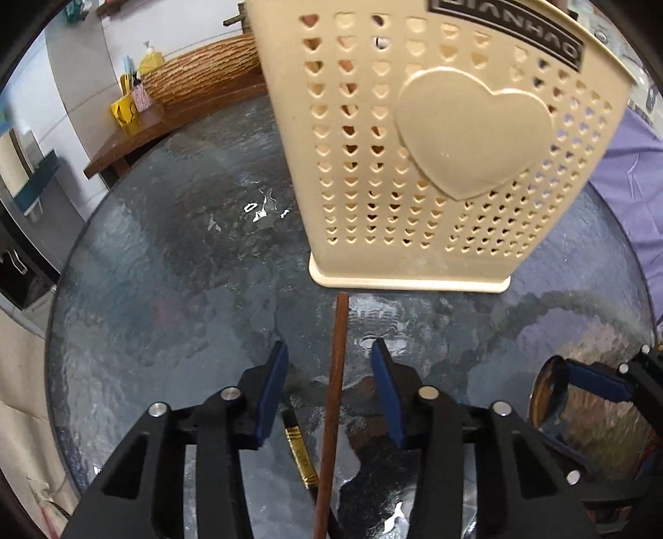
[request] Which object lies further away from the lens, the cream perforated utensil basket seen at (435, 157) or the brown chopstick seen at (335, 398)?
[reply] the brown chopstick
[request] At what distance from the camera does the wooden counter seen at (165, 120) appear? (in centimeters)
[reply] approximately 42.4 centimeters
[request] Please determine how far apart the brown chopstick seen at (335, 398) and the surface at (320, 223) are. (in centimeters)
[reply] approximately 8.4 centimeters
